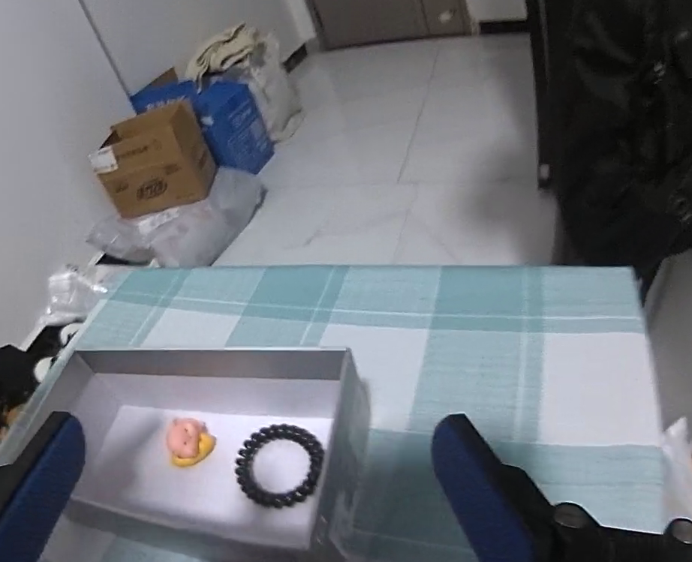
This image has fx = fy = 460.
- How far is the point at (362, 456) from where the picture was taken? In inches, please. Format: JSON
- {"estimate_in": 9.0}
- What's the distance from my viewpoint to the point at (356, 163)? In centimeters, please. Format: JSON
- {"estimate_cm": 133.2}
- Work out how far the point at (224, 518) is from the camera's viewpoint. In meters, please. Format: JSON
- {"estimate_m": 0.216}
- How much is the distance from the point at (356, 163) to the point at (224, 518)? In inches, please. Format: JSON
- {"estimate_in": 47.8}
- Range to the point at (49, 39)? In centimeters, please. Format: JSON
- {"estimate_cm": 90.4}
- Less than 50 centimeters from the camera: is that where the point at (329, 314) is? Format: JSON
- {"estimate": true}
